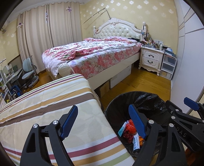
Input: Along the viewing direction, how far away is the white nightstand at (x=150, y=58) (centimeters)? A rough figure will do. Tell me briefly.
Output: I'd estimate 136 centimeters.
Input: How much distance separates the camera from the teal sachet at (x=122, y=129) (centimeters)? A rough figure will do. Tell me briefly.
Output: The teal sachet at (x=122, y=129) sits about 27 centimeters away.
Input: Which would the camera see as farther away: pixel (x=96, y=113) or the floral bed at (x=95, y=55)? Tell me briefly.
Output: The floral bed at (x=95, y=55) is more distant.
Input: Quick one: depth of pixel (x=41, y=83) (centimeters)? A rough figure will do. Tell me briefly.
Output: Its depth is about 155 centimeters.
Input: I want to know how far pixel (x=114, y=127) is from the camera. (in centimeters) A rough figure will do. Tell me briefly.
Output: That's 26 centimeters.
